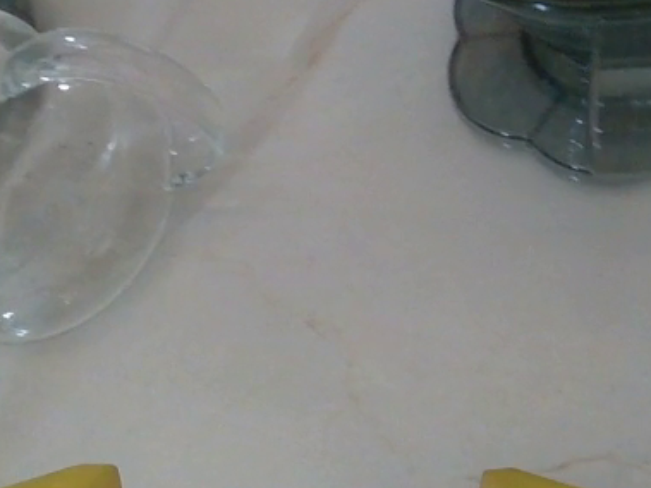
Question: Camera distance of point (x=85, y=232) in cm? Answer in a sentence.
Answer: Relative to the camera, point (x=85, y=232) sits at a depth of 23.4cm.

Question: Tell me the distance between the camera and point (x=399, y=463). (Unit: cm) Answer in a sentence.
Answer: Point (x=399, y=463) appears at a camera distance of 18.3cm.

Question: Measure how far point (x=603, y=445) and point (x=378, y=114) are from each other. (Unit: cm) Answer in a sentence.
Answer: Measured in 3D, the distance from point (x=603, y=445) to point (x=378, y=114) is 12.0cm.

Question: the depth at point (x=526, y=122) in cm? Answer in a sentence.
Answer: Relative to the camera, point (x=526, y=122) sits at a depth of 19.6cm.

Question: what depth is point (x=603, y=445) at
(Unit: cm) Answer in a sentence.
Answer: In this image, the depth of point (x=603, y=445) is roughly 17.0cm.

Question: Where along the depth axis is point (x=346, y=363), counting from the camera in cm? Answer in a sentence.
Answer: From the lens, point (x=346, y=363) is about 19.8cm away.

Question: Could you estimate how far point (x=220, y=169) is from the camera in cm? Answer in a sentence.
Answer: The scene depth at point (x=220, y=169) is 23.8cm.

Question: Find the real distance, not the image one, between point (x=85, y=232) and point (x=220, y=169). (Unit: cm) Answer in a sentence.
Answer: The estimated distance from point (x=220, y=169) to point (x=85, y=232) is 5.3cm.

